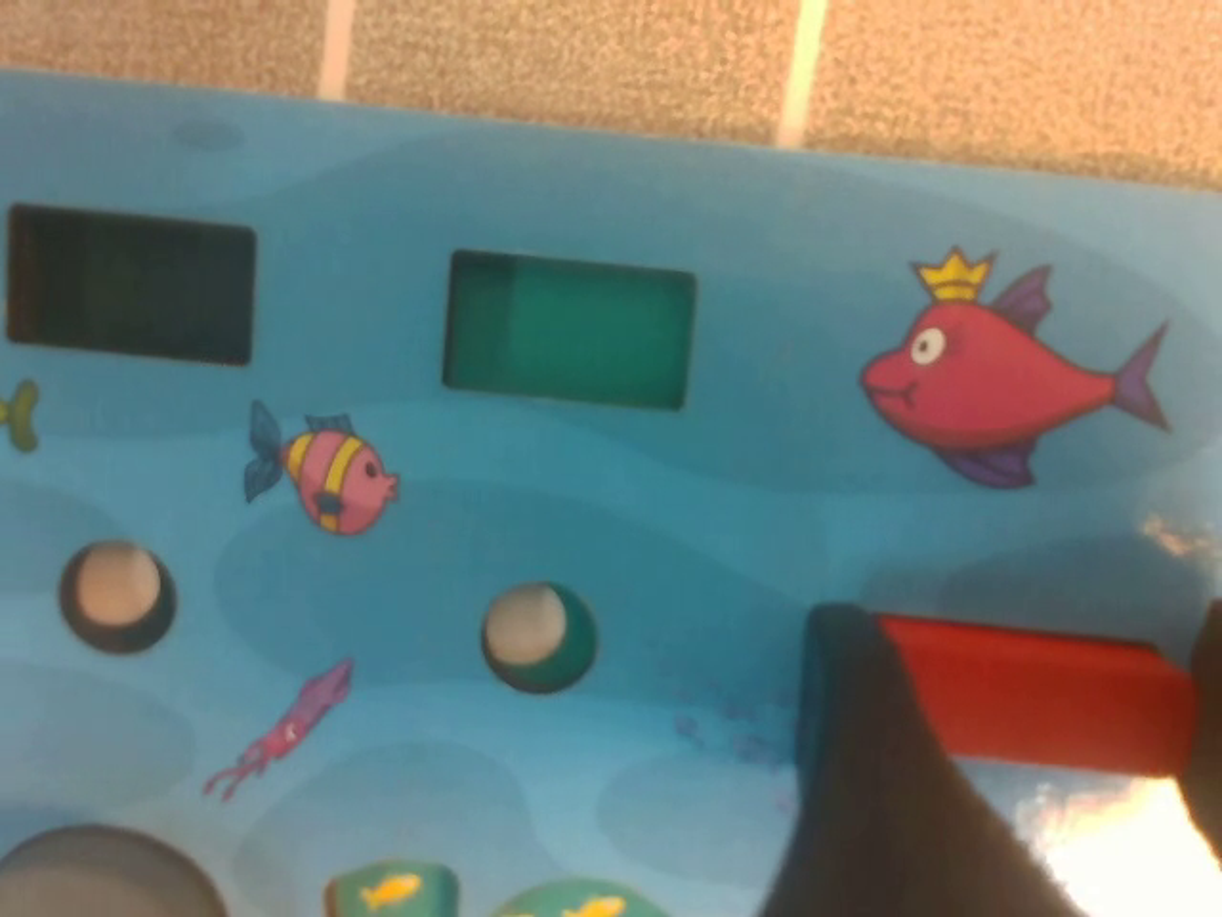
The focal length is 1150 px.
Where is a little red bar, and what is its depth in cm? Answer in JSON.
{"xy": [1024, 690], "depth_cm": 11.7}
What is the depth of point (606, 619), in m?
0.12
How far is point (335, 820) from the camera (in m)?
0.13
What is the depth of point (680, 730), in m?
0.13
